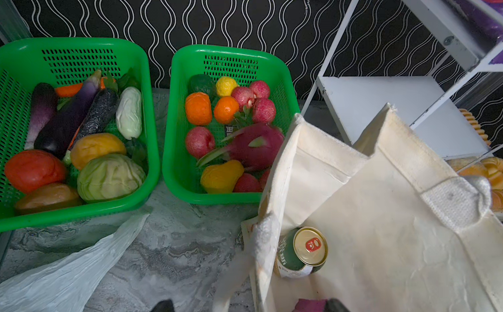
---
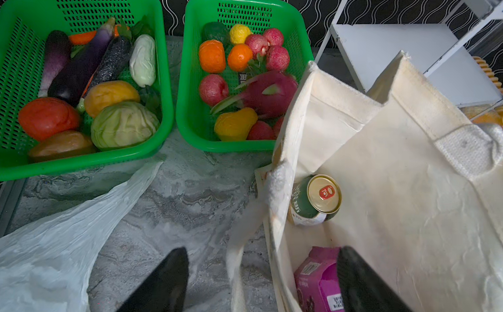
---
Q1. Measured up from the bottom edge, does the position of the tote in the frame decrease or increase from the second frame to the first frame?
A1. decrease

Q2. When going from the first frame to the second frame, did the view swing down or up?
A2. down

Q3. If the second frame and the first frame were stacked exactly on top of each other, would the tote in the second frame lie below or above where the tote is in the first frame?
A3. above

